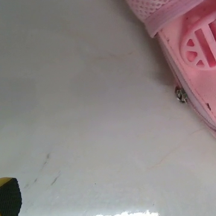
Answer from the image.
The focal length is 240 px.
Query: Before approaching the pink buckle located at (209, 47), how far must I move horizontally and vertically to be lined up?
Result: Move the gripper 4.9 centimetres to the right and 3.6 centimetres up.
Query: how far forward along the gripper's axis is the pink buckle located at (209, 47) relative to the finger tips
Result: Something like 8.0 centimetres.
